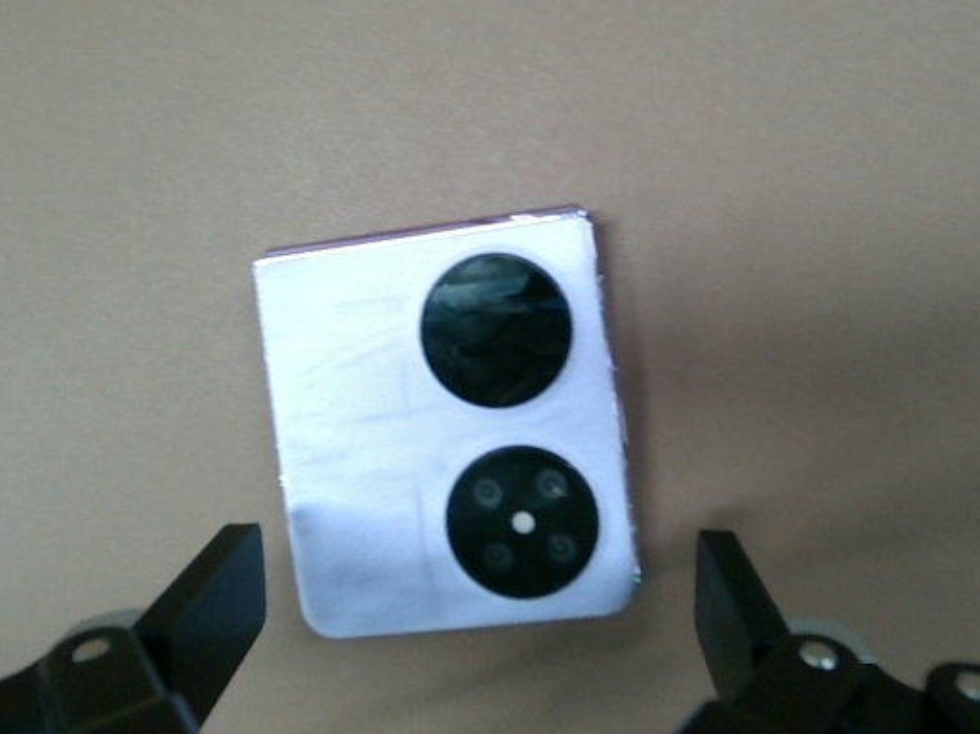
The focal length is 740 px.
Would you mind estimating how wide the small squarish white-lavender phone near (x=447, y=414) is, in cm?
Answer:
7.3 cm
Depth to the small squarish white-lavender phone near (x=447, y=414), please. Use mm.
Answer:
153 mm
